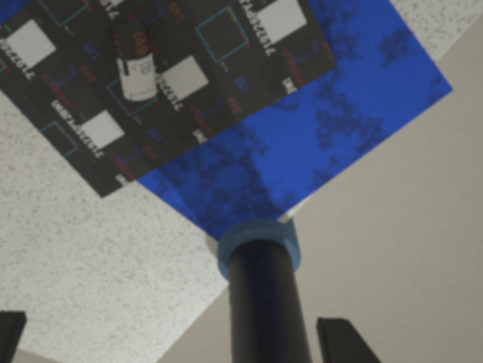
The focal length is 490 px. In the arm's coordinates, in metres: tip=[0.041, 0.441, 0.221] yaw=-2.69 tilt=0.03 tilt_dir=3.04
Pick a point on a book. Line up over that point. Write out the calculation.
Book: pixel (200, 32)
Spot straight below the gripper: (187, 9)
Error right in the picture ≈ 0.009 m
Error up in the picture ≈ -0.016 m
Picture right, in the arm's axes = (cos(yaw), sin(yaw)) = (cos(-2.69), sin(-2.69)) = (-0.900, -0.436)
Picture up, in the arm's axes = (-sin(yaw), cos(yaw)) = (0.436, -0.900)
Move = error right × picture right + error up × picture up = 0.009 × (-0.900, -0.436) + (-0.016) × (0.436, -0.900) = (-0.015, 0.010) m
Goal = tip + move = (0.041, 0.441) + (-0.015, 0.010) = (0.026, 0.451) m
Length of the move = √((-0.015)² + 0.010²) = 0.018 m
Already lined up (within 0.02 m)? 0.018 < 0.02, so yes
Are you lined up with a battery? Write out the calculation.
Battery: pixel (134, 60)
Spot straight below the gripper: (187, 9)
Error right in the picture ≈ -0.039 m
Error up in the picture ≈ -0.028 m
Picture right, in the arm's axes = (cos(yaw), sin(yaw)) = (cos(-2.69), sin(-2.69)) = (-0.900, -0.436)
Picture up, in the arm's axes = (-sin(yaw), cos(yaw)) = (0.436, -0.900)
Move = error right × picture right + error up × picture up = -0.039 × (-0.900, -0.436) + (-0.028) × (0.436, -0.900) = (0.023, 0.042) m
Goal = tip + move = (0.041, 0.441) + (0.023, 0.042) = (0.064, 0.483) m
Length of the move = √(0.023² + 0.042²) = 0.048 m
Lined up (within 0.02 m)? 0.048 ≥ 0.02, so no
